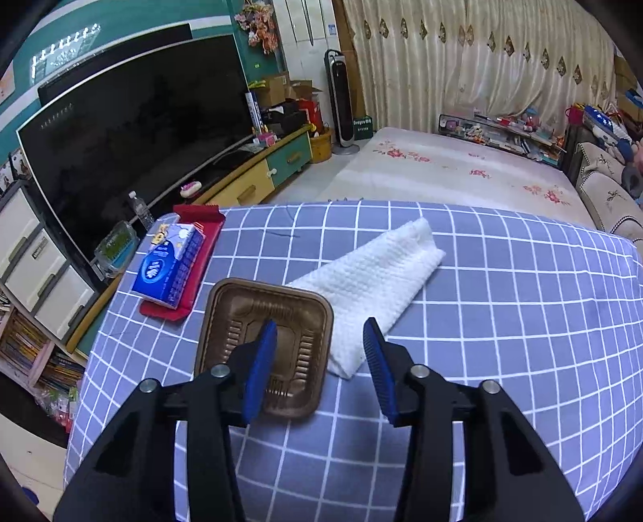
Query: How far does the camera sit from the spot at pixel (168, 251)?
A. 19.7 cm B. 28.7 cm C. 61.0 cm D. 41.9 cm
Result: A
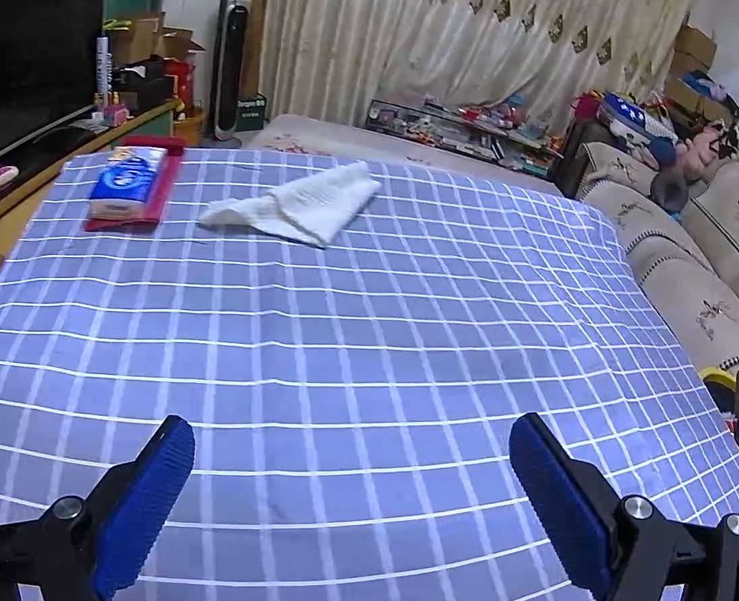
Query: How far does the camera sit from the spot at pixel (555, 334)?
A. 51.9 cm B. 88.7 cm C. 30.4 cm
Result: C
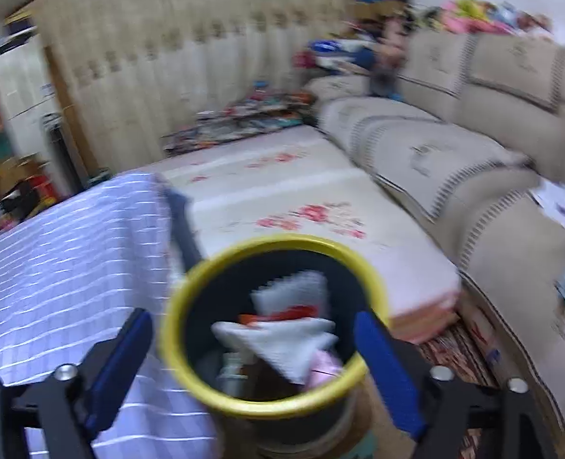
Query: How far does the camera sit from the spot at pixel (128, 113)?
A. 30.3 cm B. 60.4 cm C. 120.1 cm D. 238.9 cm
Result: D
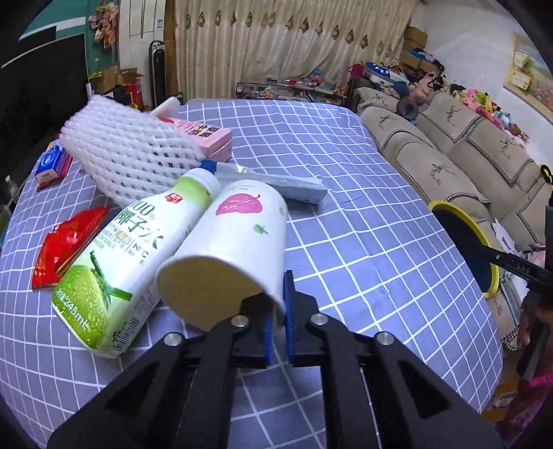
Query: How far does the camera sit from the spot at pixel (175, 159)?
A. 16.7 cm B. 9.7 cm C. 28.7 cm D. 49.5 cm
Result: A
